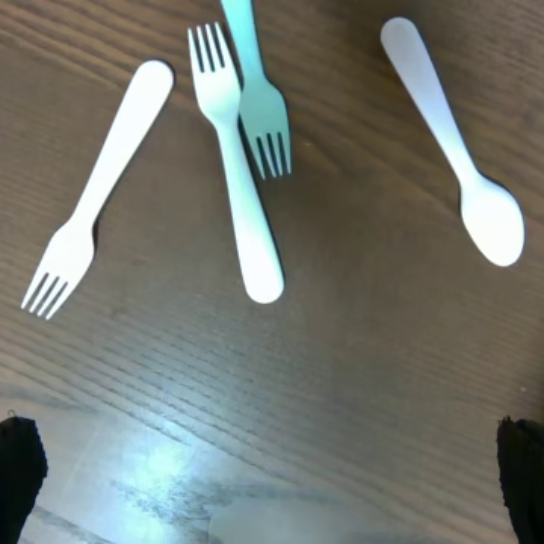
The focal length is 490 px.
Query: Fingertips to the white spoon, what's the distance?
Result: About 0.24 m
Query: Exercise: find the lateral displacement from the fingertips to the white fork seen at (65, 263).
Result: 0.12 m left
Query: how far is the white fork seen at (65, 263) in front of gripper along the direction its pointing
Result: About 0.19 m
